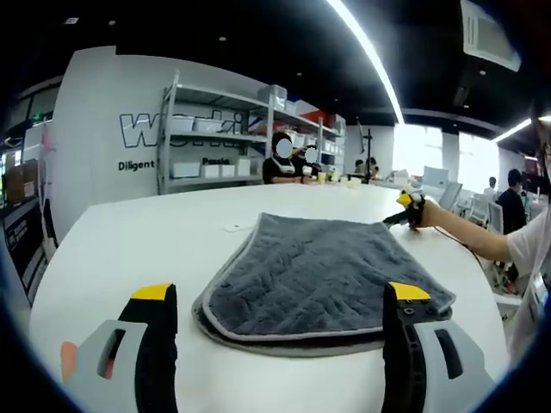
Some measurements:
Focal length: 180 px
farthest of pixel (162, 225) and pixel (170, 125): pixel (170, 125)
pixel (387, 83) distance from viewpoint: 2.2 m
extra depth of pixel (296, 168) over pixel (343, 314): 1.6 m
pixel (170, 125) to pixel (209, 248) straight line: 1.8 m
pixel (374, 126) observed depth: 4.9 m
